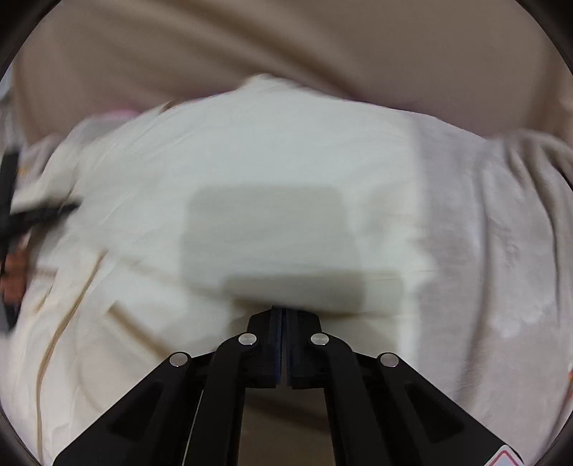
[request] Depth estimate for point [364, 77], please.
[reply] Roughly 24.4 centimetres.
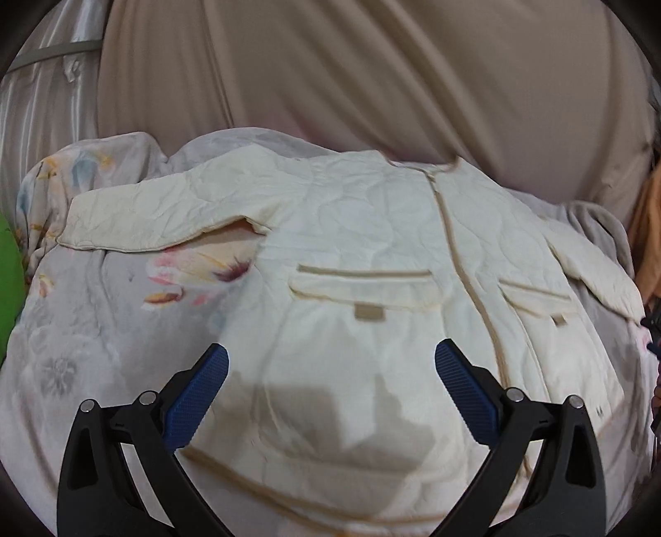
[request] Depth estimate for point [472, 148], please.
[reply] Roughly 46.6 centimetres.
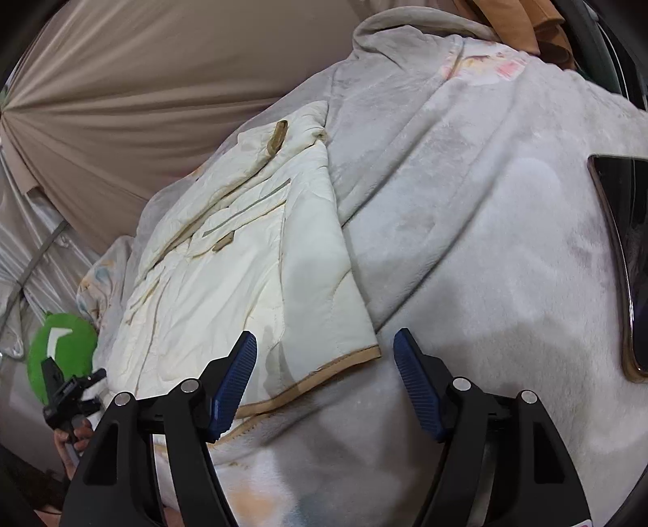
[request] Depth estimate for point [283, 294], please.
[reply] Roughly 15.3 centimetres.
